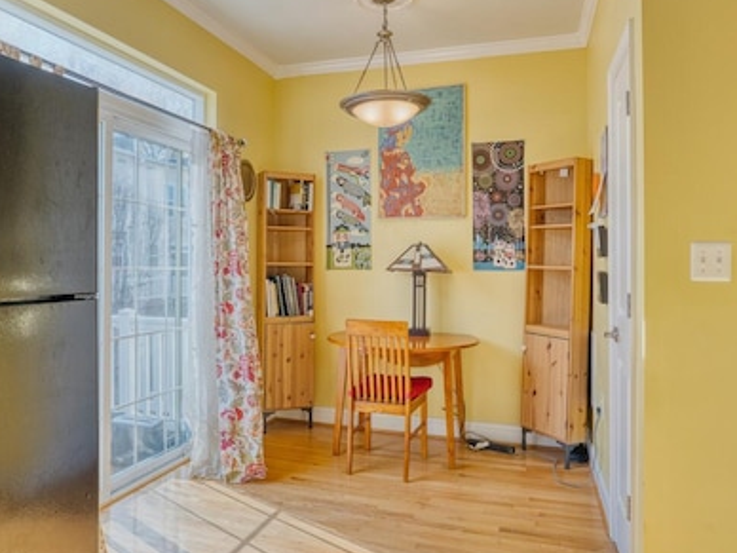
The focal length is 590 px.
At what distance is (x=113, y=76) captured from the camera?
9.60 ft

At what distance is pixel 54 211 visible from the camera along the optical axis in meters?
1.12

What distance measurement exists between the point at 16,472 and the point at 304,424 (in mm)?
3613

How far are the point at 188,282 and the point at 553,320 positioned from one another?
2.40m

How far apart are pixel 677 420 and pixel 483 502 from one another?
54.4 inches

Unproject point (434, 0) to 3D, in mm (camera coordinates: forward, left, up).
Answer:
(3365, -367, 1575)

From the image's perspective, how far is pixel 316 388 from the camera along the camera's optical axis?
460 cm

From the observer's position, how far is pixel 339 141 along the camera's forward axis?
447 centimetres

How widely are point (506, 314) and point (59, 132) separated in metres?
3.47

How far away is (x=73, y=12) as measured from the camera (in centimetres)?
249

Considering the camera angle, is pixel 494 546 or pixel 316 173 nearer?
pixel 494 546

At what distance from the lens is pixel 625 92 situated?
235 centimetres

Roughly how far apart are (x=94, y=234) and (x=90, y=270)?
78 mm

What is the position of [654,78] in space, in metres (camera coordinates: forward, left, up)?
(2.05, -0.96, 0.67)

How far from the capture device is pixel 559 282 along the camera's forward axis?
4.07m

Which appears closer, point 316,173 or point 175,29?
point 175,29

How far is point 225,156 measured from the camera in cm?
355

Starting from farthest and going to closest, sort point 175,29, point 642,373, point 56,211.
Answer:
point 175,29 > point 642,373 > point 56,211

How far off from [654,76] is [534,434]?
2730 mm

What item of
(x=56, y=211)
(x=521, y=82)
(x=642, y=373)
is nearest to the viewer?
(x=56, y=211)

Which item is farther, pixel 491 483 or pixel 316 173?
pixel 316 173

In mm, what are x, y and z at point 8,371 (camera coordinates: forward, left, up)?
(1009, 634, -166)

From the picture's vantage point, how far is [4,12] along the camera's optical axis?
226 centimetres
